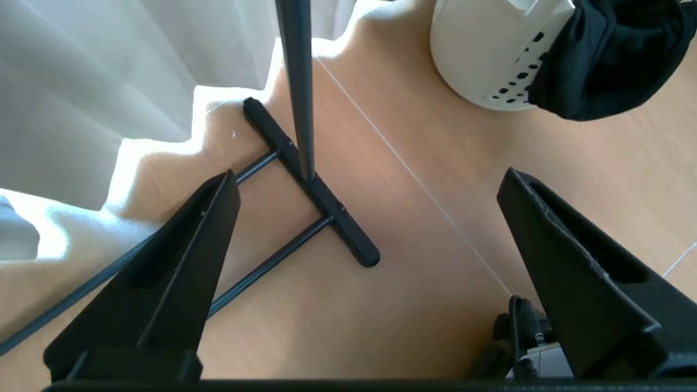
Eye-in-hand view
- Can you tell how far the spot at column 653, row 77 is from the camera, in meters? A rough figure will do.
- 0.50 meters
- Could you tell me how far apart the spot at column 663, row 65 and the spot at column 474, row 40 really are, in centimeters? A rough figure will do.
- 26 centimeters
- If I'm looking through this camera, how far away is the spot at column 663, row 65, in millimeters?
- 482 millimeters
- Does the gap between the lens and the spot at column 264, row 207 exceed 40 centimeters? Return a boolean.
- true
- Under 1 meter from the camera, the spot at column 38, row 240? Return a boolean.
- true
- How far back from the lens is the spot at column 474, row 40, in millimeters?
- 617 millimeters
